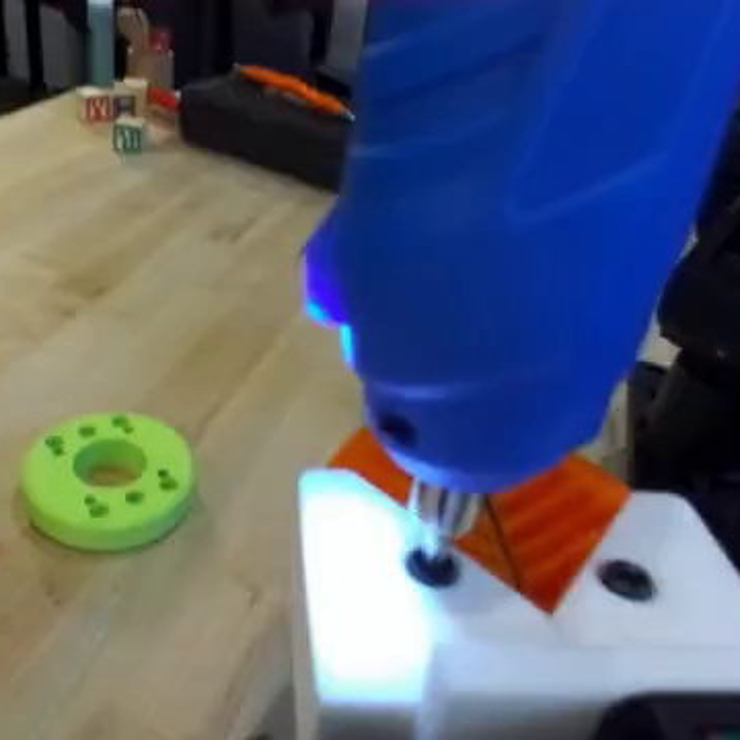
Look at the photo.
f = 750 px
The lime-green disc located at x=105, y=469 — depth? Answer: 0.409 m from the camera.
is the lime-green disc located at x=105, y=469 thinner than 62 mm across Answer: No.
